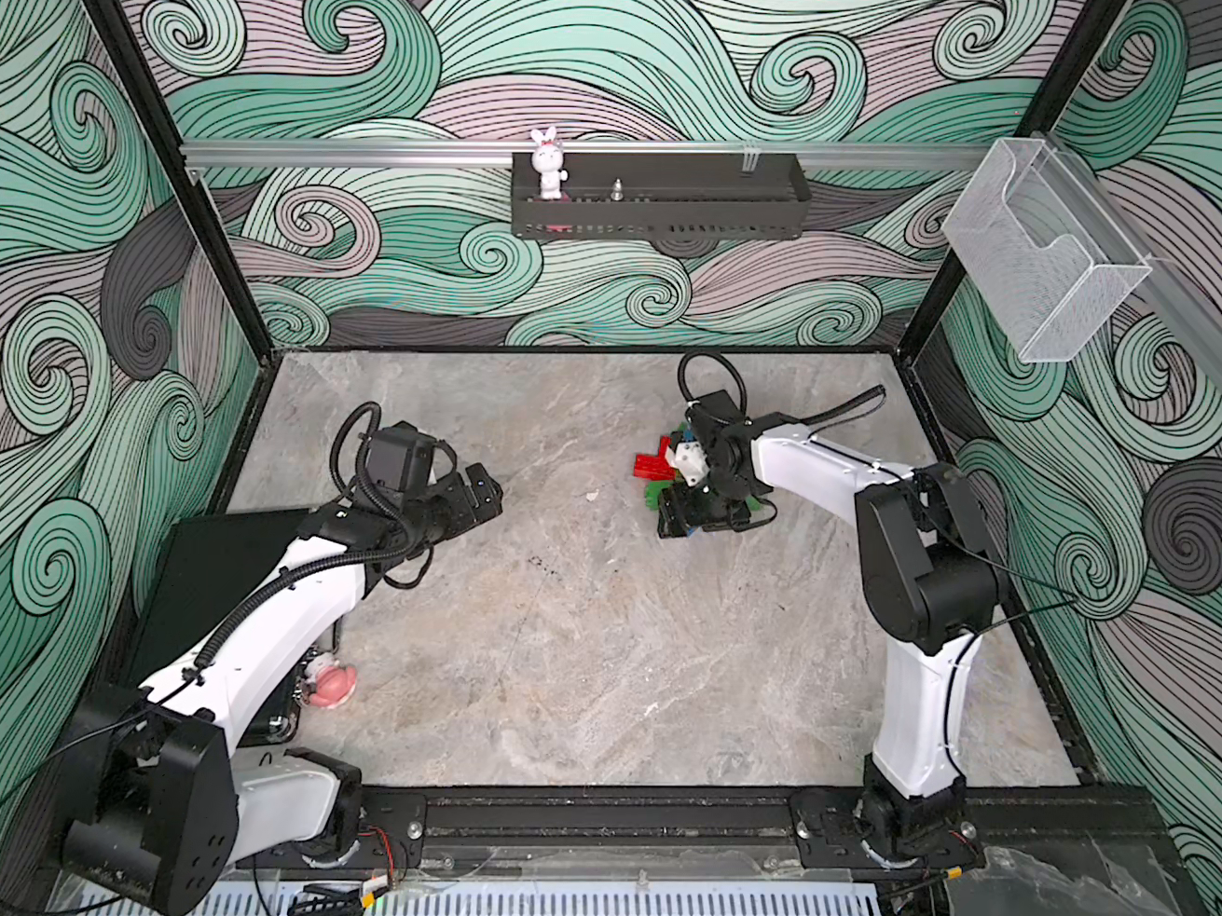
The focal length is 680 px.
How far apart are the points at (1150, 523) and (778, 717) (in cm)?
48.4
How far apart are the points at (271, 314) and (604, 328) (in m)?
0.60
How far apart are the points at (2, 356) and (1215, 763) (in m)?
1.31
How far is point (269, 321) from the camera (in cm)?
122.7
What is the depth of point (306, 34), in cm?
86.5
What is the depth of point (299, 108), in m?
0.94
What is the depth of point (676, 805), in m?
0.78
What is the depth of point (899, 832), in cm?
65.9
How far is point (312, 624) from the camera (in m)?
0.52
